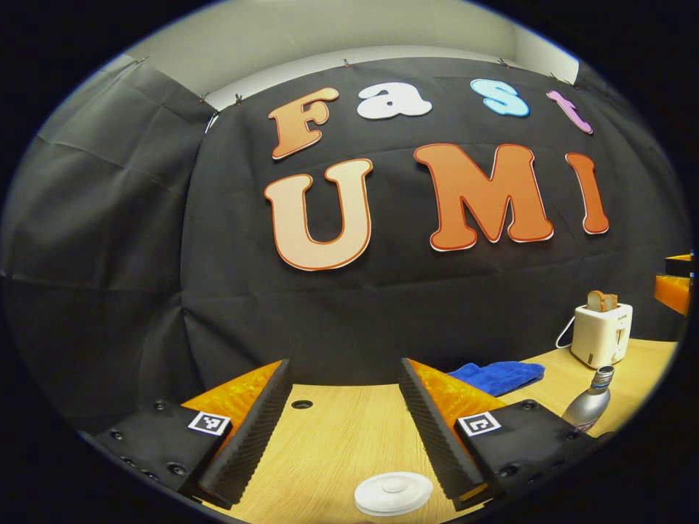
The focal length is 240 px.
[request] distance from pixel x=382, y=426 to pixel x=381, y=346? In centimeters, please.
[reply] 25.5 centimetres
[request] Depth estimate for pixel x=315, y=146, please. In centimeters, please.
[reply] 64.1 centimetres
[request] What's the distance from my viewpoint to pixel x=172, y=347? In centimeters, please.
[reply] 50.8 centimetres
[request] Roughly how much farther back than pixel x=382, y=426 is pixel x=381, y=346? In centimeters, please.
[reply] 22.7 centimetres
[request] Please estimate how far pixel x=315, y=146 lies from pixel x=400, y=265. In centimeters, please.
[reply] 48.2 centimetres
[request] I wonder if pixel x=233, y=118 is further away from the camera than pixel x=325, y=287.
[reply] Yes
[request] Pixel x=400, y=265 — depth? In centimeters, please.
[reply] 55.9 centimetres
